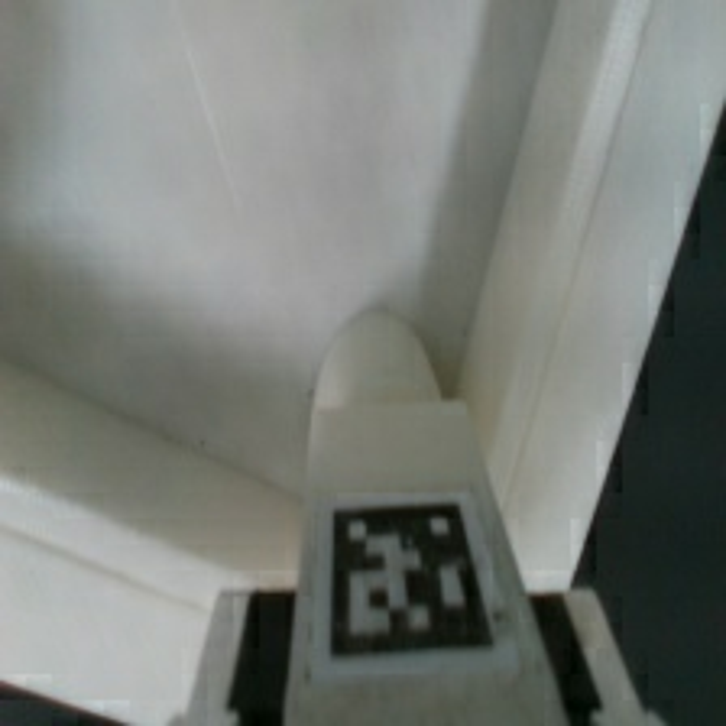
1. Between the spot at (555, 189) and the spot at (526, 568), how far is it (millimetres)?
49 mm
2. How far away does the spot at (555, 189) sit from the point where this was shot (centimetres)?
10.6 cm
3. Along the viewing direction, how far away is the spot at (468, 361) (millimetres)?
133 mm
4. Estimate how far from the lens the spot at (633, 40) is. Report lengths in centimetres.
9.8 cm
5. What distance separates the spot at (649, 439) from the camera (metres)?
0.148 m
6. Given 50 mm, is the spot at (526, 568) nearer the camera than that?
No
